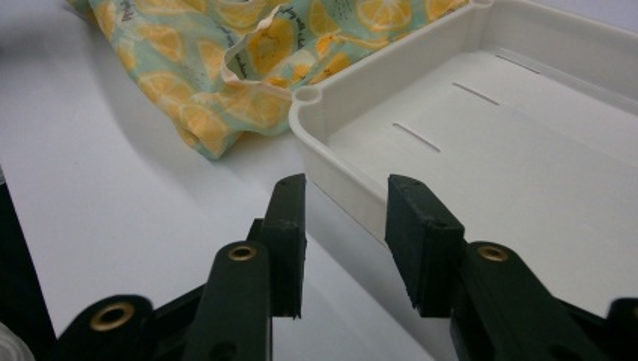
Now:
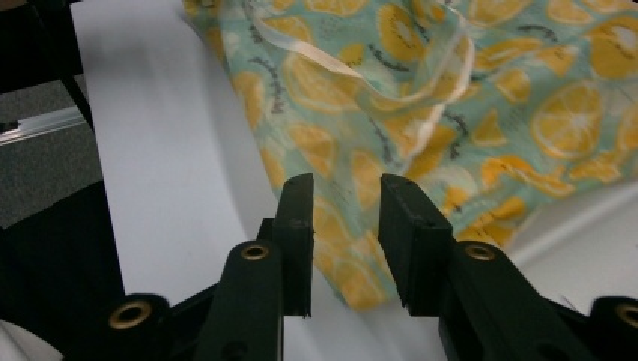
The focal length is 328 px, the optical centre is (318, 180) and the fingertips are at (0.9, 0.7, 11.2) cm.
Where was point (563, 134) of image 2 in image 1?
[380, 12]
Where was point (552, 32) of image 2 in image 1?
out of view
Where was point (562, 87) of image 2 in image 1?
out of view
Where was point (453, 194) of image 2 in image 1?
[298, 70]
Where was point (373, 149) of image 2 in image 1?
[217, 39]
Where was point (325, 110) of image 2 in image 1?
[169, 13]
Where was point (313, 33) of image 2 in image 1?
out of view
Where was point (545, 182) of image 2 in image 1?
[363, 40]
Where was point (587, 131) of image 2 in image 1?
[397, 6]
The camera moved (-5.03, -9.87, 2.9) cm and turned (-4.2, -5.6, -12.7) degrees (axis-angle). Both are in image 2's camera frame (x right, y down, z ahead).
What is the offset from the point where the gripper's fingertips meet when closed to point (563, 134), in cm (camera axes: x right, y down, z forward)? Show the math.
In image 1: (380, 12)
Lens distortion: small
Without the rotation = (380, 12) rotated by (4.2, 5.6, 12.7) degrees = (458, -2)
Disparity in y = -2 - 134 = -136 px
Pixels from centre = -2 - 180 = -182 px
Depth = (focal length * move down - pixels from centre * move ahead) / disparity = (328 * (-9.87) - (-182) * 2.9) / (-136) = (-3237.36 - (-527.8)) / (-136) = -2709.56 / (-136) = 19.9 cm
Right of the camera = (x - centre x) * depth / focal length = (563 - 318) * 19.9 / 328 = 14.9 cm
Down from the camera = (y - centre y) * depth / focal length = (134 - 180) * 19.9 / 328 = -2.8 cm
From the fingertips = (right, down, depth) - fingertips = (14.9, -2.8, 19.9) - (0.9, 0.7, 11.2) = (14.0, -3.5, 8.7) cm
If I closed now, would that point be between the fingertips? no
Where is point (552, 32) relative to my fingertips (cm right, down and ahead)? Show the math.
In image 1: out of view, so can't triangulate
Estimated depth ~ 23.0 cm
Right of the camera ~ 16.6 cm
Down from the camera ~ -10.5 cm
From the fingertips = (right, down, depth) - fingertips = (16.6, -10.5, 23.0) - (0.9, 0.7, 11.2) = (15.7, -11.2, 11.8) cm
If I closed now, would that point be between the fingertips? no
